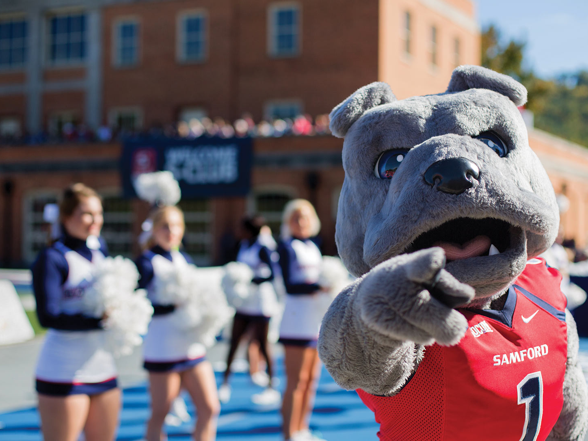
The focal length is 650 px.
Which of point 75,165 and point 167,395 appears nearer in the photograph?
point 167,395

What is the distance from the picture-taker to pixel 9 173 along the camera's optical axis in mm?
23987

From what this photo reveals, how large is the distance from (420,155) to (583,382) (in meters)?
1.03

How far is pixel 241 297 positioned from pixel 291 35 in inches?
688

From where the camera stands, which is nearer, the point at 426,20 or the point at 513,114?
the point at 513,114

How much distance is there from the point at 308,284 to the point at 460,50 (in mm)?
21361

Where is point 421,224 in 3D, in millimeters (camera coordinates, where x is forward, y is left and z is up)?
(1550, -305, -9)

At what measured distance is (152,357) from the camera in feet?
14.4

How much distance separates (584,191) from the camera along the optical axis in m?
30.5

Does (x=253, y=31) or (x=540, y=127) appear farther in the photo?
(x=540, y=127)

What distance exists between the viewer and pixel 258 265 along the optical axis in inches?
298

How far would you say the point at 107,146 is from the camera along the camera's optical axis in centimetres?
2204

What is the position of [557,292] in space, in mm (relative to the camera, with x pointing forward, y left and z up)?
(2048, -834, -228)

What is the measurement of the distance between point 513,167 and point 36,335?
35.9 ft

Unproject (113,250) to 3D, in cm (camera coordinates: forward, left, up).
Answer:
(2346, 649, -109)

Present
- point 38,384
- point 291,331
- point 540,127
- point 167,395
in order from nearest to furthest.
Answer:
point 38,384
point 167,395
point 291,331
point 540,127

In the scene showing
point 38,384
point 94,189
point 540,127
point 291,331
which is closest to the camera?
point 38,384

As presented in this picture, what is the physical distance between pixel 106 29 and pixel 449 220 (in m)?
25.8

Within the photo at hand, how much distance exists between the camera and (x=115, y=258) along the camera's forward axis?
12.9 feet

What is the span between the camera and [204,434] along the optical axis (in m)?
4.32

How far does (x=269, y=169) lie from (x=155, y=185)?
14.6 meters

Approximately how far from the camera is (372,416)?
6.04 m

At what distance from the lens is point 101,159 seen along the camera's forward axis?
72.8 feet
